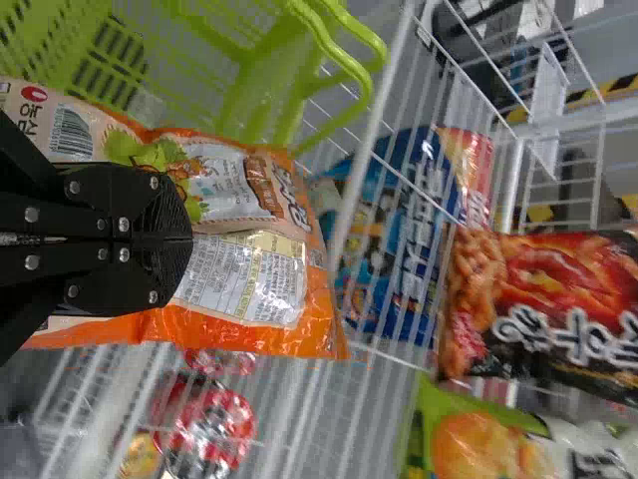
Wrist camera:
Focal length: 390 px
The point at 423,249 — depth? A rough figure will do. Around 460 millimeters.
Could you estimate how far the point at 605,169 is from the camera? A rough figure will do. Around 1532 millimeters.
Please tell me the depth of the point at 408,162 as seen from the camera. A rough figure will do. Around 479 millimeters.
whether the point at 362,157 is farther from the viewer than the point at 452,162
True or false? False.
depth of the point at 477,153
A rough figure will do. Around 491 millimeters.
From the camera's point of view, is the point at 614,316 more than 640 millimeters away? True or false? False.
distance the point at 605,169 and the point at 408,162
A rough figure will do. Around 1468 millimeters.
